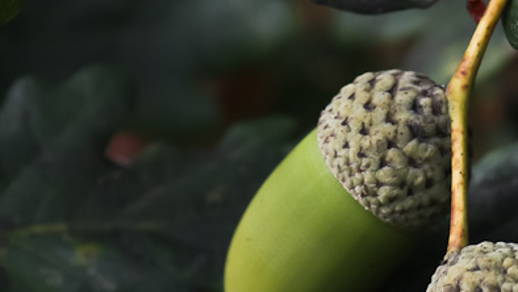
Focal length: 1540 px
Depth check: which is nearer the camera, the textured acorn cap at column 391, row 146 or point column 167, row 247? Reply in plain English.
Answer: That's the textured acorn cap at column 391, row 146.
Judging from the image, how far is the textured acorn cap at column 391, row 146 from point column 363, row 254? No need to be exact. Reply in plain English.
Answer: They're about 0.01 metres apart.
Point column 201, row 263 or point column 363, row 254: which one is nearer the camera? Reply in plain English.
Answer: Point column 363, row 254 is closer.
Find the depth of point column 460, row 276. No need to be exact. Reply in plain English.
Answer: Maybe 0.13 metres.
Please determine how far apart point column 460, row 276 and point column 167, row 247 are. No need to be exact. Reply in plain English.
Answer: ~0.05 metres
